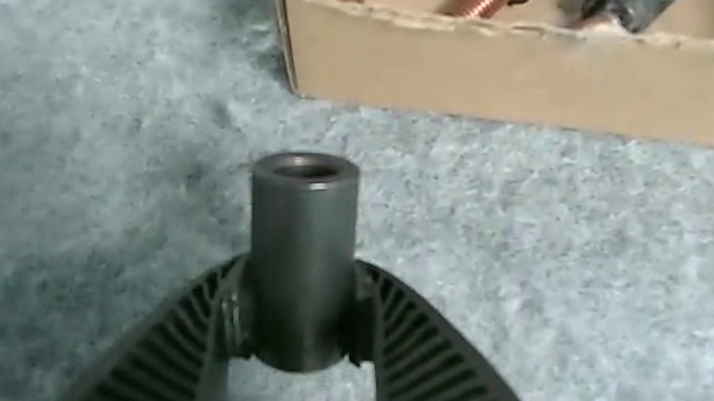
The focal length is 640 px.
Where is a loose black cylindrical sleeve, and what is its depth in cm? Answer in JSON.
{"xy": [305, 239], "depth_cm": 10.8}
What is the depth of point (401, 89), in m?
0.168
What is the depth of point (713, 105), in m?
0.155
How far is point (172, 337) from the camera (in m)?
0.100
